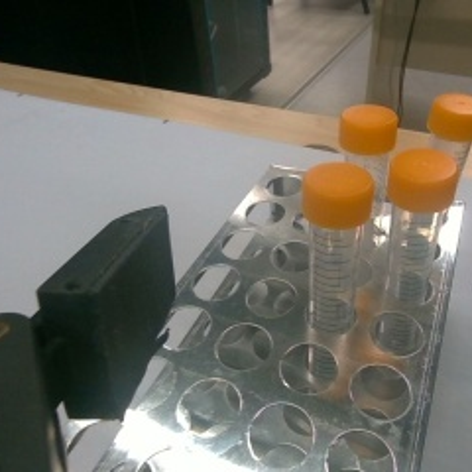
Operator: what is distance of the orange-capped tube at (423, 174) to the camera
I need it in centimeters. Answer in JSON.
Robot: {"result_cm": 12.6}
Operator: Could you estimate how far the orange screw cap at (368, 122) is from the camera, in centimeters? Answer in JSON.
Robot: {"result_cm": 14.9}
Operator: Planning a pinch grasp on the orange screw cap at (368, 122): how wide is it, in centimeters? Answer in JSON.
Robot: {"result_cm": 2.0}
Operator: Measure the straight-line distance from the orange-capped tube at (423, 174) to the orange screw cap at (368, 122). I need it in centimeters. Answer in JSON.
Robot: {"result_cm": 3.3}
